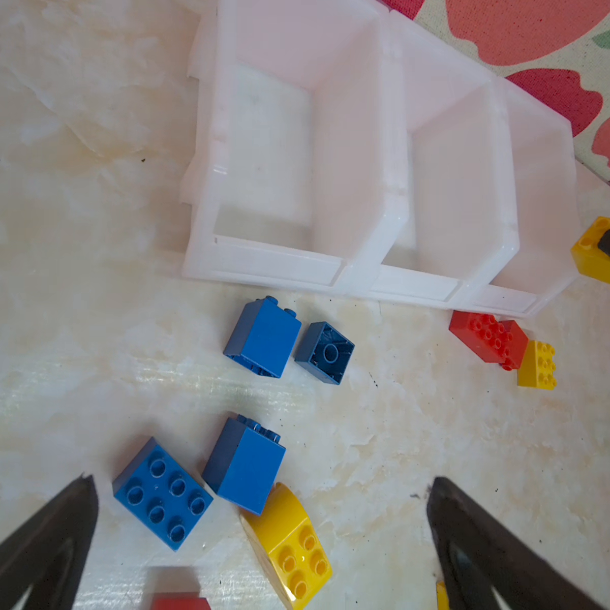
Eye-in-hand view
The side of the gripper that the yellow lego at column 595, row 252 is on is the right.
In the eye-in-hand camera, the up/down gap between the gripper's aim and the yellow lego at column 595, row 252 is 1.4 centimeters up.
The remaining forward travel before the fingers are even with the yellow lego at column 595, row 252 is 14.5 centimeters.
